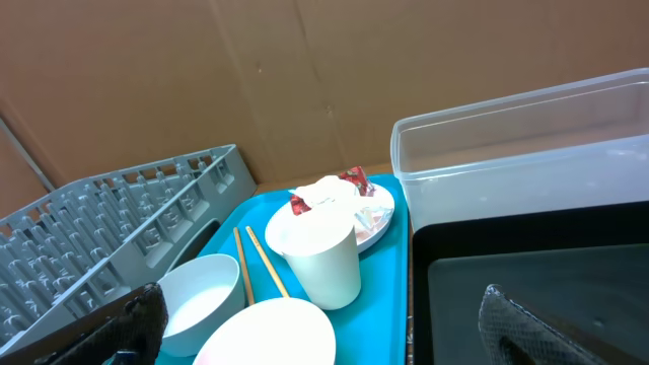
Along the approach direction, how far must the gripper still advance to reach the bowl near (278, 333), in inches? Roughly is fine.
6 in
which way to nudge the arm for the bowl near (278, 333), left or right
left
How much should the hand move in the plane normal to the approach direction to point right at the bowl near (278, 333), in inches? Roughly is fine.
2 in left, 7 in down
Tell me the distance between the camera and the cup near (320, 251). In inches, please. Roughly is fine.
12 in
